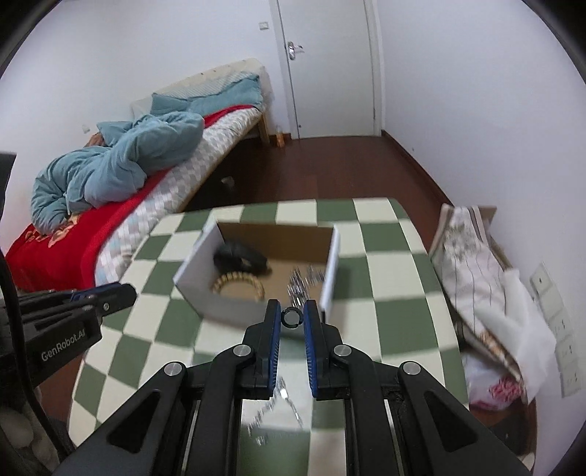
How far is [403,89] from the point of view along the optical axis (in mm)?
1257

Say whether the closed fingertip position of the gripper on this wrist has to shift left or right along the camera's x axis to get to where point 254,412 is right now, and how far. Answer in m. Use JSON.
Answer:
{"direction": "left", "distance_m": 0.040}

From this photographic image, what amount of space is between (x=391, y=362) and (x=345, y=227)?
0.238m

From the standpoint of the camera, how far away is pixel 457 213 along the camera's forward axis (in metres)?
0.561

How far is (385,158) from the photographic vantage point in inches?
63.91

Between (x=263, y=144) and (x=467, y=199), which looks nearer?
(x=467, y=199)

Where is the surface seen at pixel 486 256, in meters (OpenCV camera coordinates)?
(0.642, 0.027, 0.541)

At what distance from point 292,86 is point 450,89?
1502 mm

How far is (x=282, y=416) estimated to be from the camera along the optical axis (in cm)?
18.6

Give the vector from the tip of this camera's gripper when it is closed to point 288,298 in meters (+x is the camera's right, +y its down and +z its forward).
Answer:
(-0.006, 0.030, 0.163)

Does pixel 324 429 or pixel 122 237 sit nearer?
pixel 324 429

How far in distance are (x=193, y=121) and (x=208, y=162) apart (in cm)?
21.0

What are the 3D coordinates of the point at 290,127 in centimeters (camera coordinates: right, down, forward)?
(-1.3, -123.0, 206.4)

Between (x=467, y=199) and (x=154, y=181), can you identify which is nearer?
(x=154, y=181)

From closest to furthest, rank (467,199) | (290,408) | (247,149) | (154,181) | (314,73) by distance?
1. (290,408)
2. (154,181)
3. (467,199)
4. (314,73)
5. (247,149)

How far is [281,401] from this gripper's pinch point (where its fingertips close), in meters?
0.143

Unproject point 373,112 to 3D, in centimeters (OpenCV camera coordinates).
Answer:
(81.1, -135.6, 185.8)

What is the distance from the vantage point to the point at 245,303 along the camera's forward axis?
223 millimetres

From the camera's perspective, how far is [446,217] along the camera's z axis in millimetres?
595

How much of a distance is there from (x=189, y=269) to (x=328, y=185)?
1.243 m

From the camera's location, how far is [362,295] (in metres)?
0.283

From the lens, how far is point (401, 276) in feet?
0.965

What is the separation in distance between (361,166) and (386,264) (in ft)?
4.704

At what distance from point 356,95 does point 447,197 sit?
1.420m

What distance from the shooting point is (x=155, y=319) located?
28.8 centimetres

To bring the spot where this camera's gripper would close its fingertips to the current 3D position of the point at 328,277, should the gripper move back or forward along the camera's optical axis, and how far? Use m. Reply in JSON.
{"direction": "forward", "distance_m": 0.093}

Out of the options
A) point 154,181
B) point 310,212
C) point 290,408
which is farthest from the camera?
point 154,181
